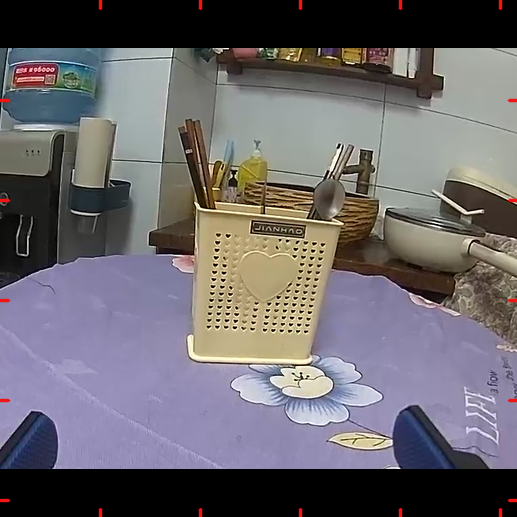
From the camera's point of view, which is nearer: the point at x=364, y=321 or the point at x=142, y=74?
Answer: the point at x=364, y=321
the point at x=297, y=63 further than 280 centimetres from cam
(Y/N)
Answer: N
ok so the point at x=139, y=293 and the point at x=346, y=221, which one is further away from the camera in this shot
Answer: the point at x=346, y=221
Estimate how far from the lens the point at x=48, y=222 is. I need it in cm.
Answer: 90.0 centimetres
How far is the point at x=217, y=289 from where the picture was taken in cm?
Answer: 40.4 centimetres
